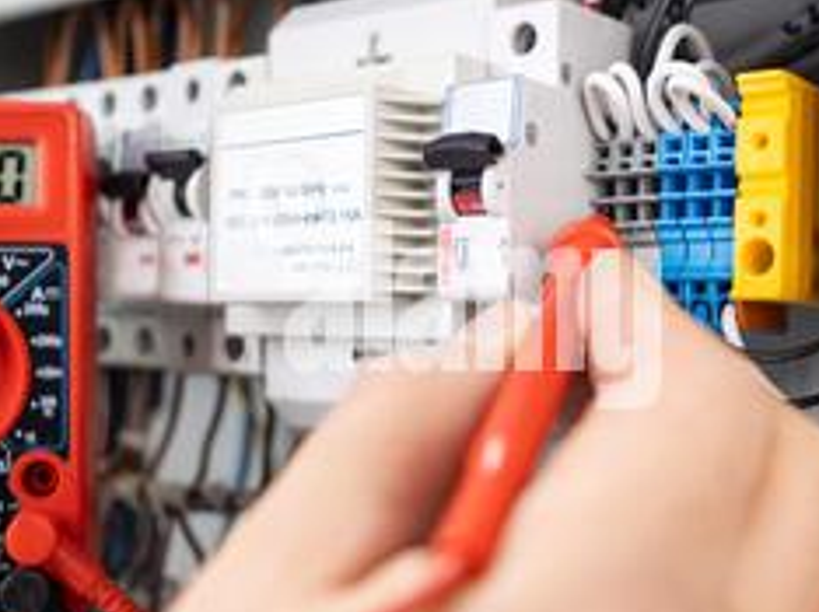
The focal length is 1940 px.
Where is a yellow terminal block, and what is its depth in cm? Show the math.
Pixel: (785, 190)
Edge pixels: (782, 71), (789, 302)
Size in the image = sqrt((789 - 782)^2 + (302 - 71)^2) = 231 px
Real size: about 4.8 cm
Distance from the camera = focal length * real size / size in the image = 1940 * 4.8 / 231 = 40.3 cm
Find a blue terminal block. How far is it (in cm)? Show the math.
Pixel: (698, 218)
Edge pixels: (694, 134), (698, 319)
Size in the image = sqrt((698 - 694)^2 + (319 - 134)^2) = 185 px
Real size: about 4.1 cm
Distance from the camera = focal length * real size / size in the image = 1940 * 4.1 / 185 = 43.0 cm
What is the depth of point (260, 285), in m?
0.47
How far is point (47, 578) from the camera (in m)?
0.47
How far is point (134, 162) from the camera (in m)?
0.53
